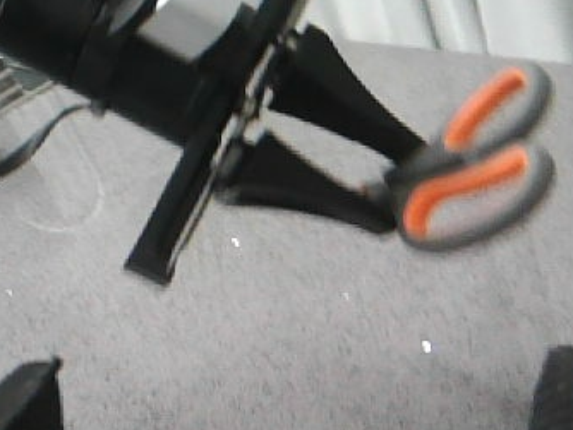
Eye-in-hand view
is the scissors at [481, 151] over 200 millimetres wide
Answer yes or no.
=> No.
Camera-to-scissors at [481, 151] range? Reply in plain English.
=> From where the picture was taken, the scissors at [481, 151] are about 324 millimetres away.
